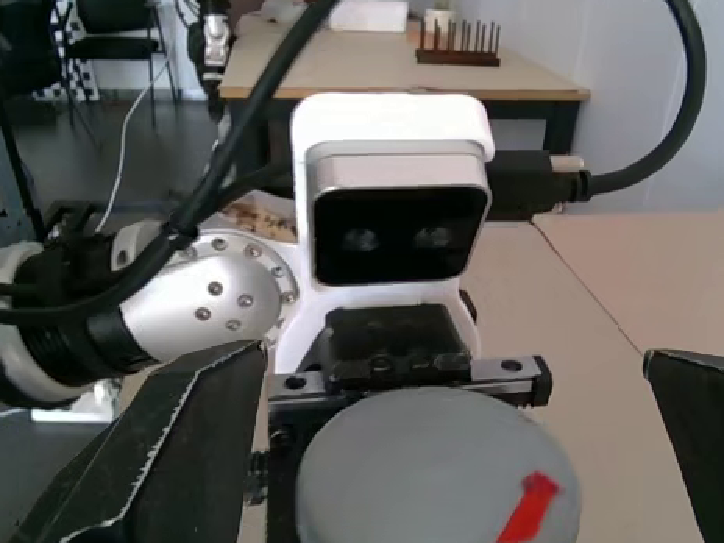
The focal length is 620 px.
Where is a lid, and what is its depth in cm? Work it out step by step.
Pixel: (437, 493)
Endpoints: (297, 485), (577, 537)
Size in pixels = sqrt((577 - 297)^2 + (537 - 485)^2) = 285 px
True size: about 4.1 cm
Distance = focal length * true size / size in pixels = 620 * 4.1 / 285 = 8.9 cm
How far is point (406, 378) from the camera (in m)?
0.137
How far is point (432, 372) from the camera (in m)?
0.137
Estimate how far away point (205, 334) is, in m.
0.230
